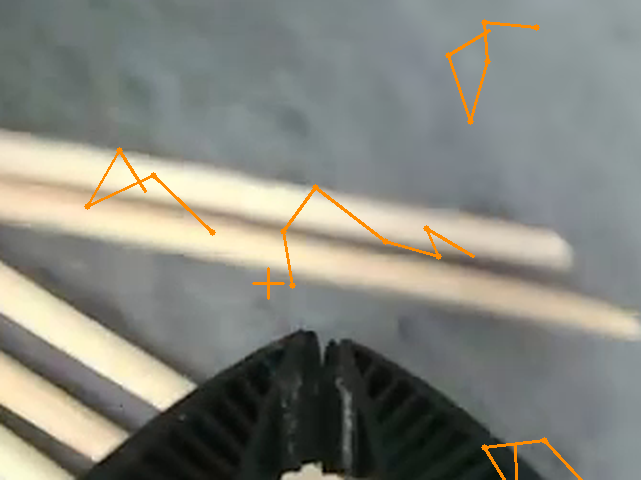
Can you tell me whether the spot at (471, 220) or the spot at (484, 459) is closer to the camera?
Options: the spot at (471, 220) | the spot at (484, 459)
the spot at (484, 459)
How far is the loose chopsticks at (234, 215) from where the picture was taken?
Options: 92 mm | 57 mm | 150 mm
150 mm
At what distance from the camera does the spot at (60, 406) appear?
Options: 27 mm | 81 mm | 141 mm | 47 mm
141 mm
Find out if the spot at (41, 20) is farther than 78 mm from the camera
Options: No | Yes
Yes
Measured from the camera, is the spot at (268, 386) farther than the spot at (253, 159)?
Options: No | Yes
No
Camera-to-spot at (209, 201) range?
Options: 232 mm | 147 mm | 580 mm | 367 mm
147 mm
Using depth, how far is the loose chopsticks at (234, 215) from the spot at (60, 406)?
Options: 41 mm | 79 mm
41 mm
